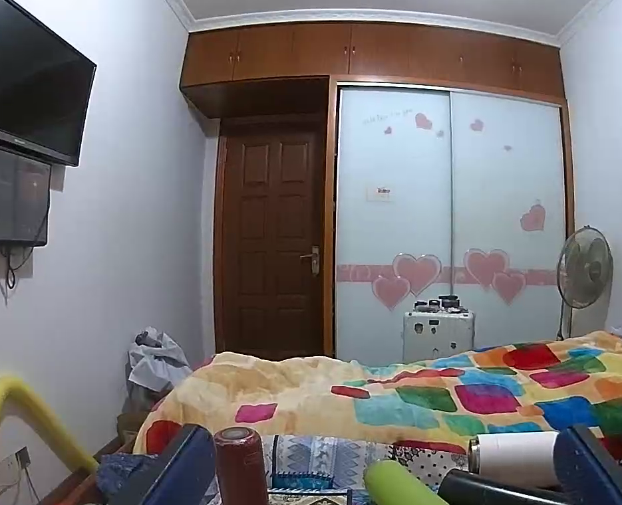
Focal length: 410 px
For the point at column 416, row 123 and the point at column 311, row 325, whose distance to the camera is larger?
=> The point at column 311, row 325
Work out how far the point at column 345, row 212 is from the camera's viewpoint.
=> 2.40 m
Which is closer: the point at column 350, row 315, the point at column 222, row 167?
=> The point at column 350, row 315
distance camera the point at column 442, row 252
=> 2.31 m
how far away is the point at column 522, row 354 from the camera in this shot
=> 1.19 m
